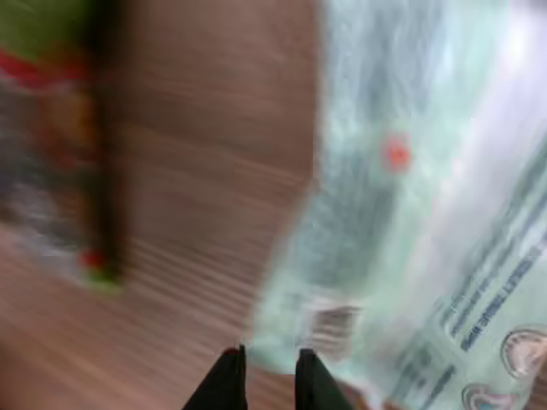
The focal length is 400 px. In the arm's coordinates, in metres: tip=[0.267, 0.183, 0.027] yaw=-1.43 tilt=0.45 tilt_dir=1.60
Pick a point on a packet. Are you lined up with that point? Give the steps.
Packet: pixel (483, 213)
Where the gripper would land: (322, 289)
Error right in the picture: about 0.040 m
Error up in the picture: about 0.033 m
Picture right, in the arm's axes = (cos(yaw), sin(yaw)) = (cos(-1.43), sin(-1.43)) = (0.140, -0.990)
Picture up, in the arm's axes = (-sin(yaw), cos(yaw)) = (0.990, 0.140)
Move = error right * picture right + error up * picture up = 0.040 * (0.140, -0.990) + 0.033 * (0.990, 0.140) = (0.038, -0.035) m
Target = tip + move = (0.267, 0.183) + (0.038, -0.035) = (0.305, 0.148) m
Distance to move = sqrt(0.038^2 + (-0.035)^2) = 0.052 m
Lined up (within 0.02 m)? 0.052 >= 0.02, so no
